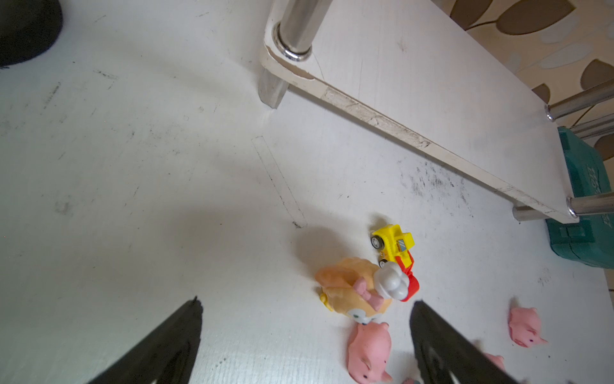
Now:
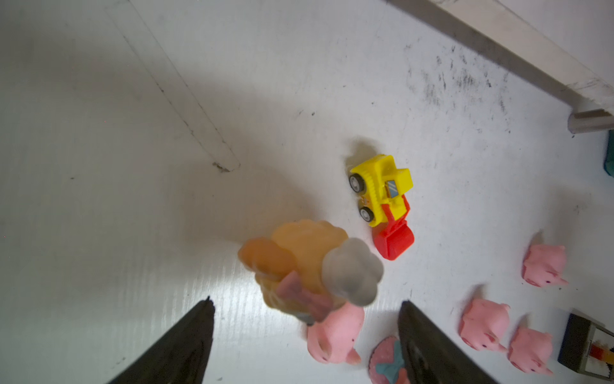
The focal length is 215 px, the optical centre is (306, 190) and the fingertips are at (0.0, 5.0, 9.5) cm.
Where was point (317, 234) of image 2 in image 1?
[365, 262]
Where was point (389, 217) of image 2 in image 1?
[401, 265]
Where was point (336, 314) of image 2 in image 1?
[371, 337]
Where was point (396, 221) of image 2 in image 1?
[406, 269]
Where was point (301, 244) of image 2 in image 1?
[358, 266]
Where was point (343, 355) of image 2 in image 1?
[379, 373]
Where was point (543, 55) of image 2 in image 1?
[474, 172]
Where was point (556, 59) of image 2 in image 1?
[483, 174]
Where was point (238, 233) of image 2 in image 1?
[304, 268]
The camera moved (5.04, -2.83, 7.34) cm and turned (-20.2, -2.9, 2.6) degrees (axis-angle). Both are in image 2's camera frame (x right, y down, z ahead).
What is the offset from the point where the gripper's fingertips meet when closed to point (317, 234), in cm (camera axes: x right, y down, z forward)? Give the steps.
Match in image 1: (365, 262)
Lens distortion: small
With the camera's turn undone = (365, 262) rotated by (20.2, 2.9, -2.6) degrees = (375, 181)
Disparity in x = 375 - 317 = 58 px
Pixels from centre = 375 - 306 = 69 px
Depth = (focal length · move right - pixels from centre · move ahead) / disparity = (215 · 5.04 - 69 · 7.34) / 58 = (1083.6 - 506.46) / 58 = 577.14 / 58 = 10.0 cm
Right of the camera = (x - centre x) · depth / focal length = (317 - 306) · 10.0 / 215 = 0.5 cm
Down from the camera = (y - centre y) · depth / focal length = (234 - 190) · 10.0 / 215 = 2.0 cm
From the fingertips = (right, down, depth) - fingertips = (0.5, 2.0, 10.0) - (0.0, 5.0, 9.5) = (0.5, -3.0, 0.5) cm
Would closing now pinch that exact spot? no
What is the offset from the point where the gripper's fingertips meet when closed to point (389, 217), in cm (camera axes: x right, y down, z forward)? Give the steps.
Match in image 1: (401, 265)
Lens distortion: small, but non-square pixels can throw off triangulation
Estimated depth ≈ 14.4 cm
Right of the camera ≈ 5.6 cm
Down from the camera ≈ 1.6 cm
From the fingertips = (right, down, depth) - fingertips = (5.6, 1.6, 14.4) - (0.0, 5.0, 9.5) = (5.6, -3.4, 4.9) cm
Would closing now pinch that exact spot? no
